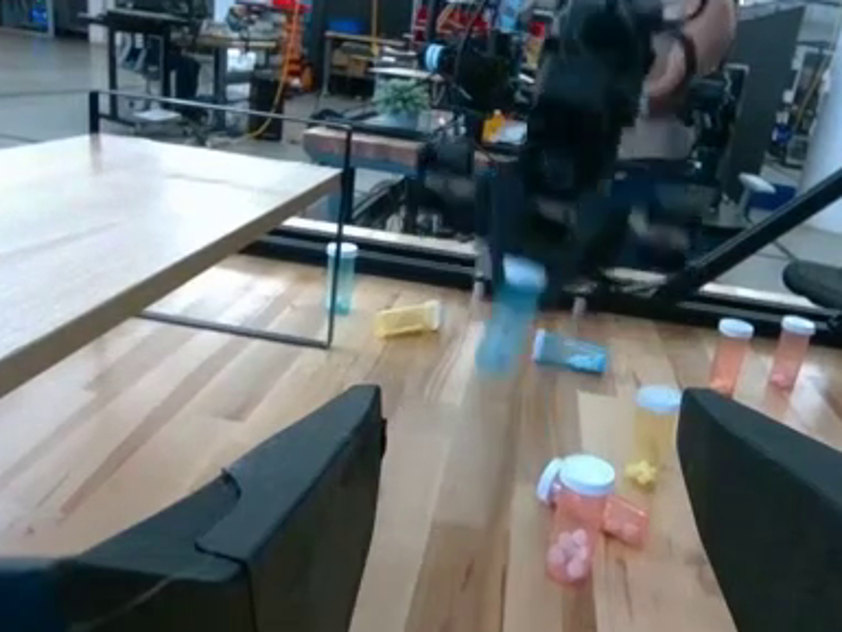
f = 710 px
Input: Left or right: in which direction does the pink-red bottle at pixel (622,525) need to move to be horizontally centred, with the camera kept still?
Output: Left.
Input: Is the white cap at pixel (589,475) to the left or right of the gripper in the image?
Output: Right.
